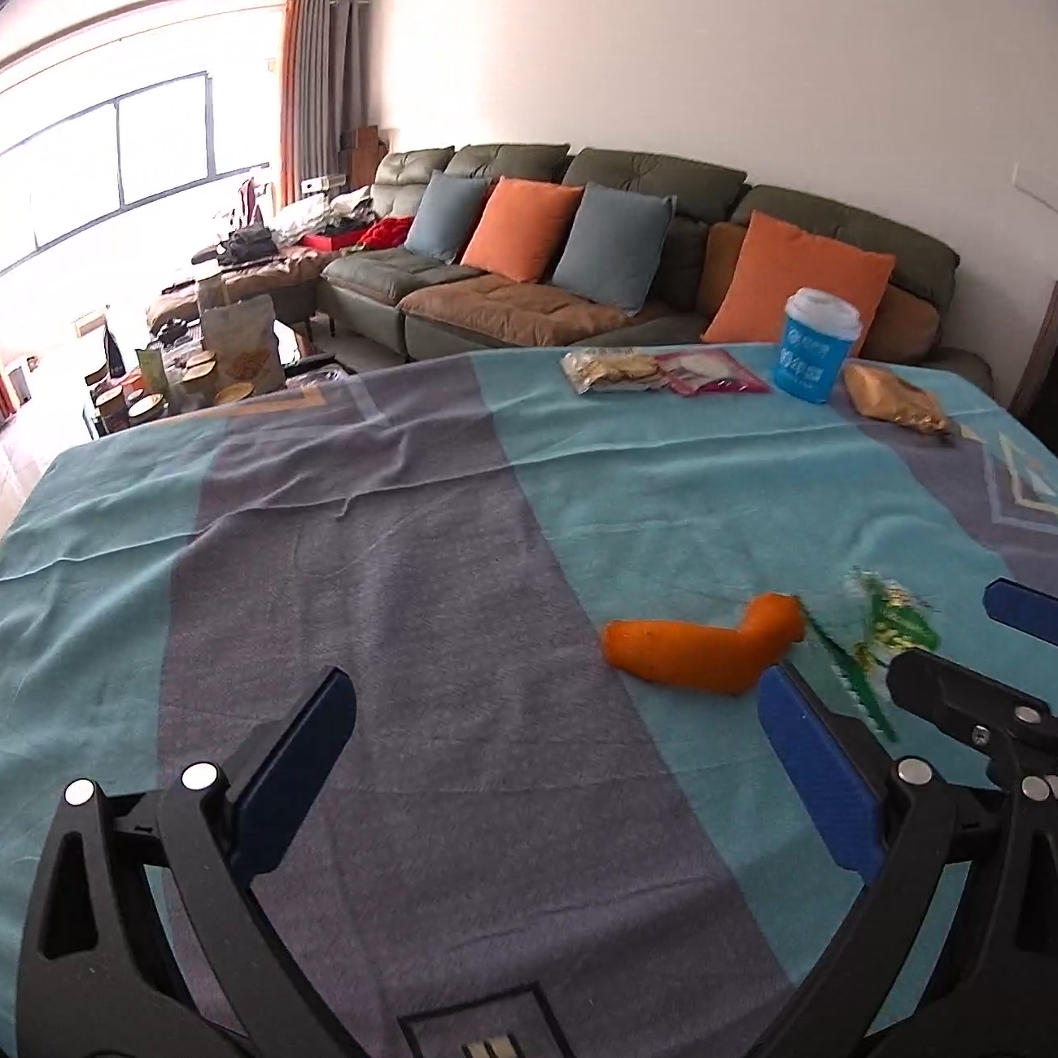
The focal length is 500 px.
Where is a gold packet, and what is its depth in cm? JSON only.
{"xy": [589, 369], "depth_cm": 31.7}
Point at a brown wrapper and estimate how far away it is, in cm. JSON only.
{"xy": [878, 395], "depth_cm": 34.3}
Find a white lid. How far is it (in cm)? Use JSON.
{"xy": [819, 310], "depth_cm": 29.6}
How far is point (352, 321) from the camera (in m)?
1.814
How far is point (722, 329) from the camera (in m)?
1.207
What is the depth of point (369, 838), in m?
0.116
